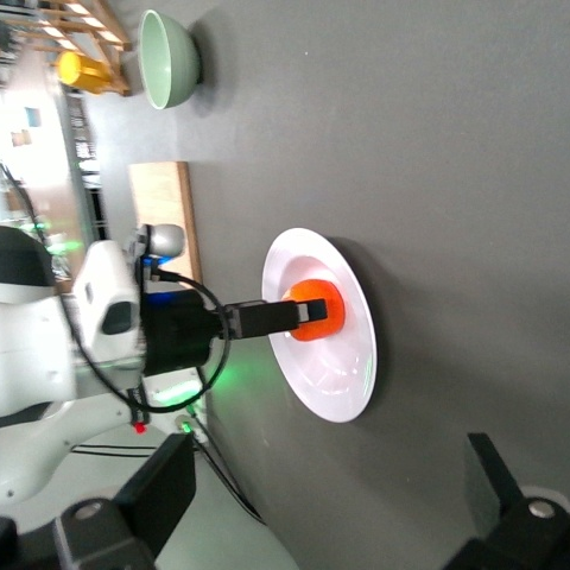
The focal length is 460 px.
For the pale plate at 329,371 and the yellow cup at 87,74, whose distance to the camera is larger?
The yellow cup
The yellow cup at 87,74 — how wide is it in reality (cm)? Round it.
Around 7 cm
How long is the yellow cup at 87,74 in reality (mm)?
Around 117 mm
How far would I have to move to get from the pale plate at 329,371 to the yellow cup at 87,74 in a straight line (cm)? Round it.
Around 87 cm
